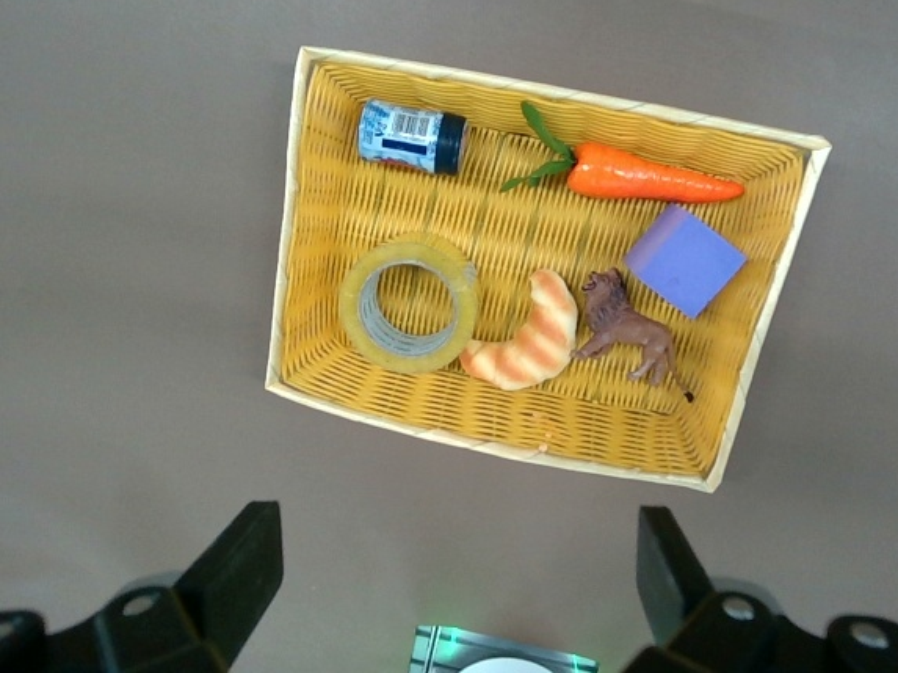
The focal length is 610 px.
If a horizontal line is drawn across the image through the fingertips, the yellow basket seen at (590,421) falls above it.
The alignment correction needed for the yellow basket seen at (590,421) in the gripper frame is 0.088 metres to the right and 0.089 metres down.
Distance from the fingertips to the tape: 0.355 metres.
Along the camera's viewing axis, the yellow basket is 0.530 metres out.
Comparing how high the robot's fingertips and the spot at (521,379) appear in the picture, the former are lower.
